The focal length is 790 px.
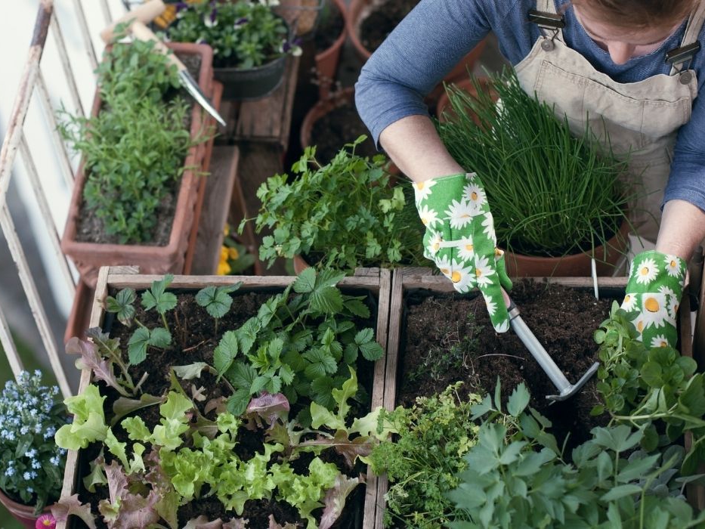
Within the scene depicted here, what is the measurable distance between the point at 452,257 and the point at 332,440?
0.38 m

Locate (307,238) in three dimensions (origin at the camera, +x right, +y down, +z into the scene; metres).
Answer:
(-0.09, -0.05, 1.53)

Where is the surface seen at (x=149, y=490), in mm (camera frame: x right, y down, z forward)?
(-336, 374, 1298)

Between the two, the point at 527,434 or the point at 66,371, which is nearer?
the point at 527,434

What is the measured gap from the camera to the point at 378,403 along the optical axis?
1.33 metres

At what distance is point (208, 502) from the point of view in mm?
1295

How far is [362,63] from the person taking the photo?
9.61 ft

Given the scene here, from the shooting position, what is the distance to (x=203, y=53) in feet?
7.49

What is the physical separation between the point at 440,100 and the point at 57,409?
1.68 meters

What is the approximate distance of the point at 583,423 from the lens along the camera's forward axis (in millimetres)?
1293

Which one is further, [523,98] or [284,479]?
[523,98]

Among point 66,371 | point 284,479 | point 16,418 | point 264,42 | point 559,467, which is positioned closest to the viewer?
point 559,467

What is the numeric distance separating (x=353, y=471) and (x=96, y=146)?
3.79ft

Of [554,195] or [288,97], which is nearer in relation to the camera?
[554,195]

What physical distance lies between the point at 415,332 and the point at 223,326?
37 cm

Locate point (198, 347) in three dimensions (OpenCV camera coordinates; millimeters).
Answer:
(-290, 156, 1479)

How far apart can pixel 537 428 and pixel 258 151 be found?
161 cm

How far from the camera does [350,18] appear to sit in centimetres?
287

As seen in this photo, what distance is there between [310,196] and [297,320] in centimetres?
28

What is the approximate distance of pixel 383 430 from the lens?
1245 millimetres

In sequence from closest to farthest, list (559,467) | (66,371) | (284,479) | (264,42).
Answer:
(559,467) → (284,479) → (264,42) → (66,371)

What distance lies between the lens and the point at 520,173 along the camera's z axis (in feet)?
5.32

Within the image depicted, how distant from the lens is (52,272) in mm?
2897
